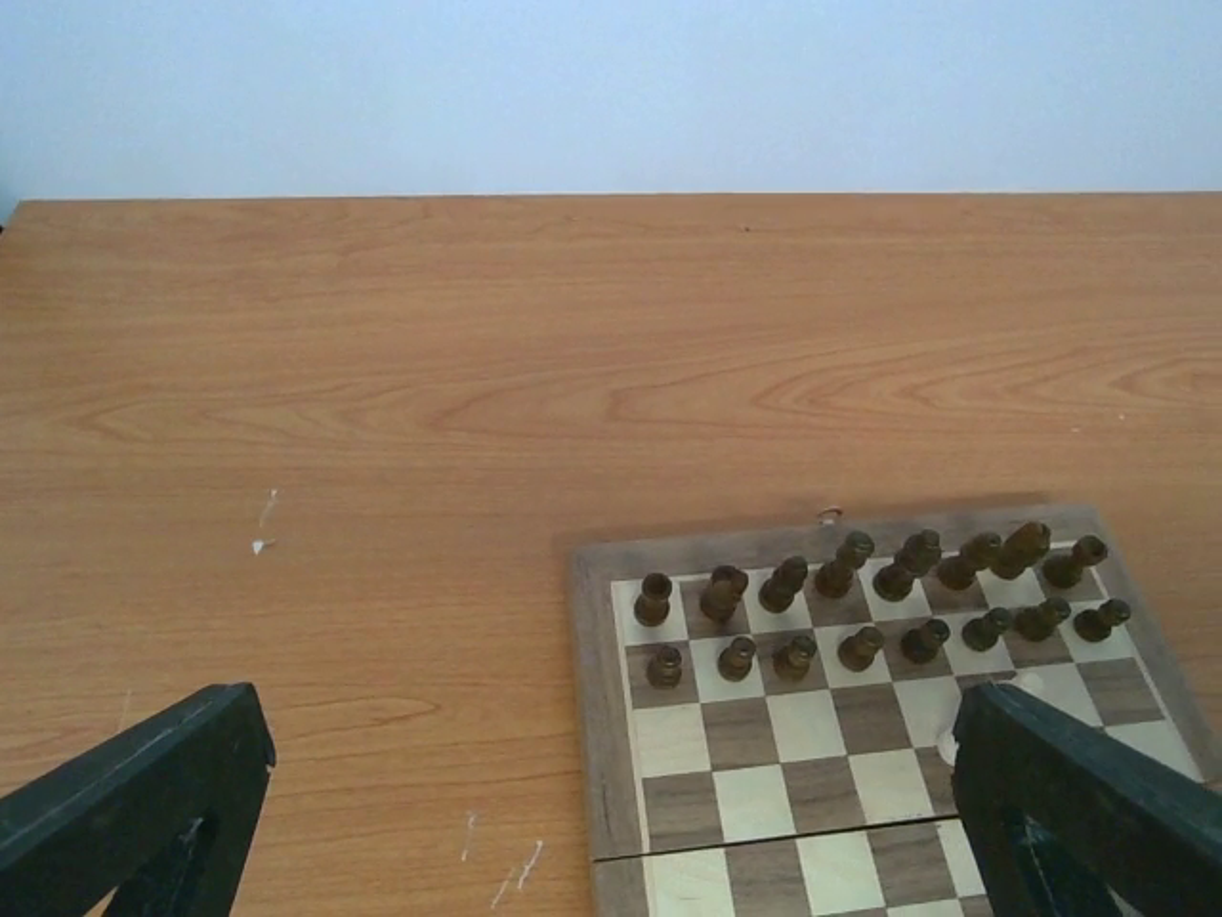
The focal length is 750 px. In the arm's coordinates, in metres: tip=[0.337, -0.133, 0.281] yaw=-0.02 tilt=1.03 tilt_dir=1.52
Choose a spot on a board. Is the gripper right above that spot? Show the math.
Board: at (760, 793)
Going straight down, the gripper lands at: (570, 890)
Offset right in the image ≈ 0.079 m
Offset up in the image ≈ 0.036 m
Image right, in the arm's axes = (cos(yaw), sin(yaw)) = (cos(-0.02), sin(-0.02)) = (1.000, -0.020)
Image up, in the arm's axes = (-sin(yaw), cos(yaw)) = (0.020, 1.000)
Move = offset right · image right + offset up · image up = 0.079 · (1.000, -0.020) + 0.036 · (0.020, 1.000) = (0.080, 0.034) m
New position = tip + move = (0.337, -0.133) + (0.080, 0.034) = (0.417, -0.099) m
Length of the move = √(0.080² + 0.034²) = 0.087 m
Lined up (within 0.02 m)? 0.087 ≥ 0.02, so no
